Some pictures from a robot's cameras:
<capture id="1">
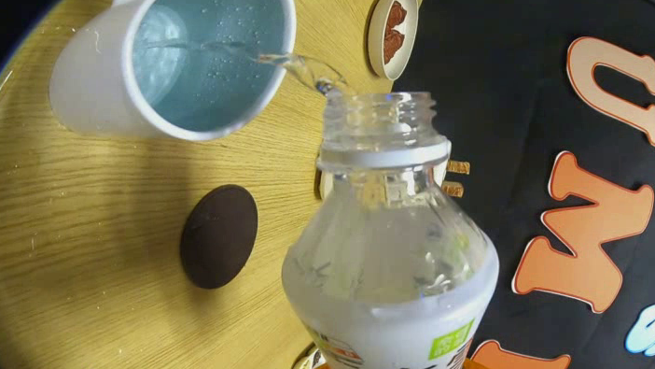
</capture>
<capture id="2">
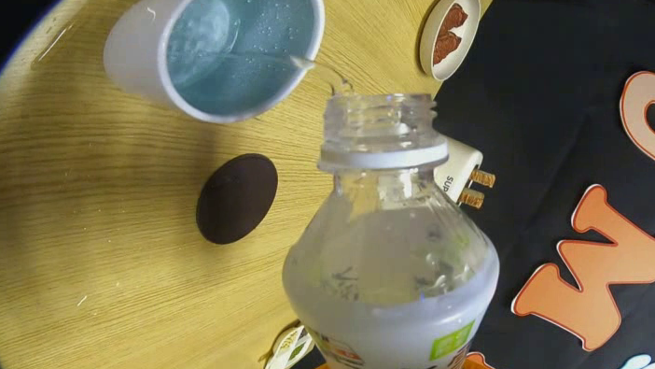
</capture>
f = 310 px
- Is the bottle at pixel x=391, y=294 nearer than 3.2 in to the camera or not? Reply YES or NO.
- YES
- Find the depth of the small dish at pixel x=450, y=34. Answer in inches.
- The photo places the small dish at pixel x=450, y=34 at a depth of 16.6 in.
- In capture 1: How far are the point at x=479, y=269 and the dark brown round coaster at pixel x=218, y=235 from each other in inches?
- The Euclidean distance from the point at x=479, y=269 to the dark brown round coaster at pixel x=218, y=235 measures 10.4 in.
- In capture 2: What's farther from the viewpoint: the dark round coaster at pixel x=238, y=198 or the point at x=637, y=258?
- Of the dark round coaster at pixel x=238, y=198 and the point at x=637, y=258, the one farther from the camera is the point at x=637, y=258.
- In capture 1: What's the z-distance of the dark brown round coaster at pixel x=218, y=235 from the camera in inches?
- In camera coordinates, the dark brown round coaster at pixel x=218, y=235 has a depth of 11.2 in.
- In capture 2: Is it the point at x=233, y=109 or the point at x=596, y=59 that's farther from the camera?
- Between the point at x=233, y=109 and the point at x=596, y=59, the more distant from the lens is the point at x=596, y=59.
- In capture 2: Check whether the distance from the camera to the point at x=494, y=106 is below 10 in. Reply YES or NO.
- NO
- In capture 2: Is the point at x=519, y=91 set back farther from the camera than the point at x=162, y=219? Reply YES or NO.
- YES
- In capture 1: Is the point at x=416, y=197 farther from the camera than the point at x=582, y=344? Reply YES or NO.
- NO
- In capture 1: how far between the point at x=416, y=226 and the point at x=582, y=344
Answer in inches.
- A straight line from the point at x=416, y=226 to the point at x=582, y=344 would be 31.3 in long.
